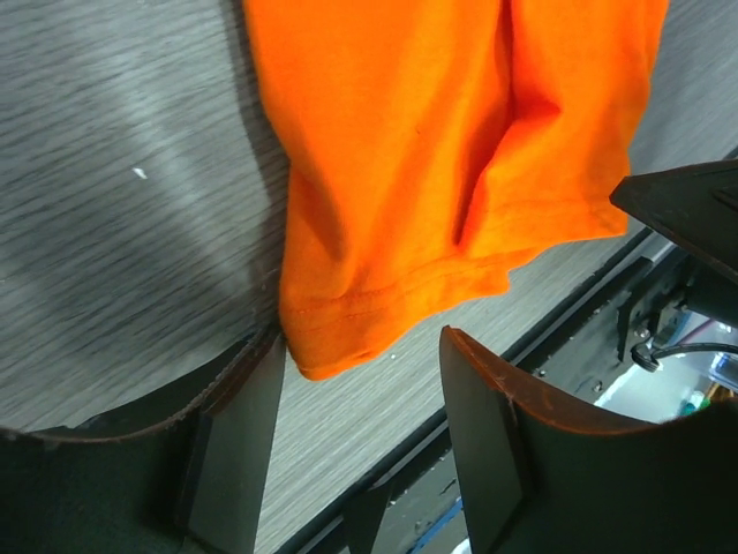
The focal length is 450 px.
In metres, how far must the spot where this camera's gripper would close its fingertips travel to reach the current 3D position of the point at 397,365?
0.058

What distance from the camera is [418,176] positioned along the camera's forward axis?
5.93 inches

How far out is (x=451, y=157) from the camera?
15.8cm

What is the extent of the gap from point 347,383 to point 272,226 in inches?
3.11

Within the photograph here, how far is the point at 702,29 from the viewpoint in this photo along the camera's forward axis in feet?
0.812

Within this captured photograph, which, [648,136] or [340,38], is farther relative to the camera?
[648,136]

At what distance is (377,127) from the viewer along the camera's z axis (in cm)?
13.1

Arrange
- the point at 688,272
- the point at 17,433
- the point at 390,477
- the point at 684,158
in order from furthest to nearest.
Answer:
the point at 688,272
the point at 684,158
the point at 390,477
the point at 17,433

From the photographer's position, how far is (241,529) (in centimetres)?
10.0

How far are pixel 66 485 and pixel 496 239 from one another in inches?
6.48

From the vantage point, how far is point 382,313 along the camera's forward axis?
161 millimetres

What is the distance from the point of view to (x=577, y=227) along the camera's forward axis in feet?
0.708

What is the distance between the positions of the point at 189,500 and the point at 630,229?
1.001 feet

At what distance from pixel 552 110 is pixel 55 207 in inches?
6.22

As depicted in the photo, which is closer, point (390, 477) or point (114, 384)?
point (114, 384)

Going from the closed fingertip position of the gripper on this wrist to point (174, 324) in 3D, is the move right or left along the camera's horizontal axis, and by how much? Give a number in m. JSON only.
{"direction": "left", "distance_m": 0.053}

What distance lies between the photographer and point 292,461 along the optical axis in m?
0.185

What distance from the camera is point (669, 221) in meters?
0.190

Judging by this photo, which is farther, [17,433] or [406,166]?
[406,166]

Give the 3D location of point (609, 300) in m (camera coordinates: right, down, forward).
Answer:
(0.169, 0.015, 0.318)

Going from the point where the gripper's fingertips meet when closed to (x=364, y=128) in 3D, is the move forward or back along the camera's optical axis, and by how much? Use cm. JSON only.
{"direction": "back", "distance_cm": 2.0}

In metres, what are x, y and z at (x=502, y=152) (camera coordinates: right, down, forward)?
(0.048, -0.046, 0.163)

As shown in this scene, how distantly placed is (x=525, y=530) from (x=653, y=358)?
14.25 inches

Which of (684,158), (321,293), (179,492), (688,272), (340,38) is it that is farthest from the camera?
(688,272)

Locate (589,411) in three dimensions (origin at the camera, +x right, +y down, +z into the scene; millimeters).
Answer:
(38, 23, 78)

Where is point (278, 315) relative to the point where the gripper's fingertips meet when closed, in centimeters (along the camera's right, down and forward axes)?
(-2.7, -0.6, 0.2)

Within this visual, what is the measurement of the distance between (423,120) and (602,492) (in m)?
0.118
